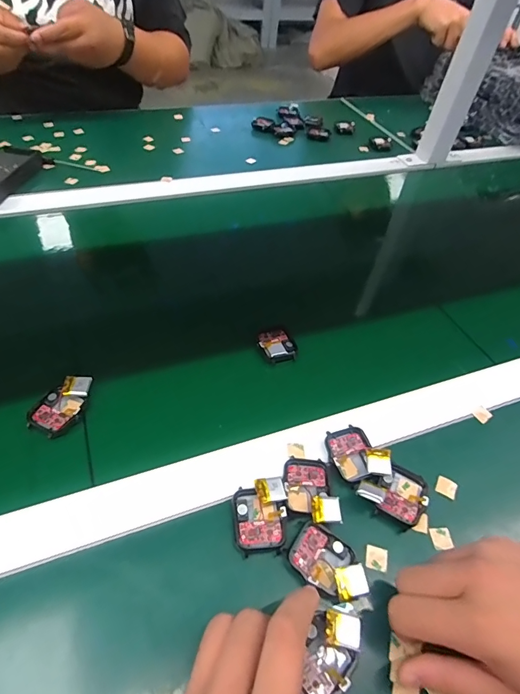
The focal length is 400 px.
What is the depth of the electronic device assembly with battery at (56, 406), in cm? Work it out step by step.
Edge pixels: (35, 428), (92, 377)
Real size ≈ 6.6 cm
Apparent size = √((92 − 35)² + (428 − 377)²) = 76 px
Depth = focal length × real size ÷ apparent size = 400 × 6.6 ÷ 76 = 34.7 cm
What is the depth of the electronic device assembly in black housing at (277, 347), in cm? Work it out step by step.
Edge pixels: (258, 345), (296, 345)
Real size ≈ 4.0 cm
Apparent size = 296 − 258 = 38 px
Depth = focal length × real size ÷ apparent size = 400 × 4.0 ÷ 38 = 42.1 cm
